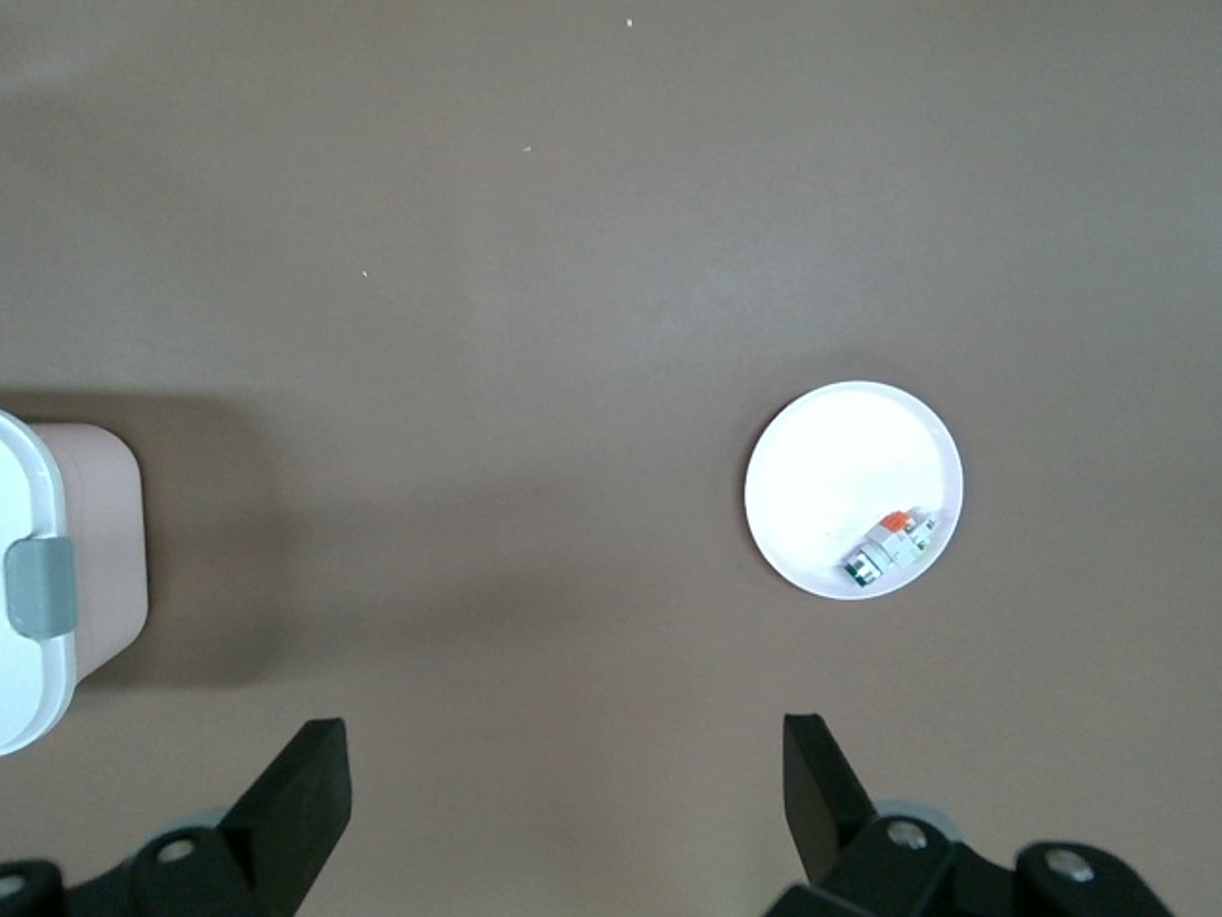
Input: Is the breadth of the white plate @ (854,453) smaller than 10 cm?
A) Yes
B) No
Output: B
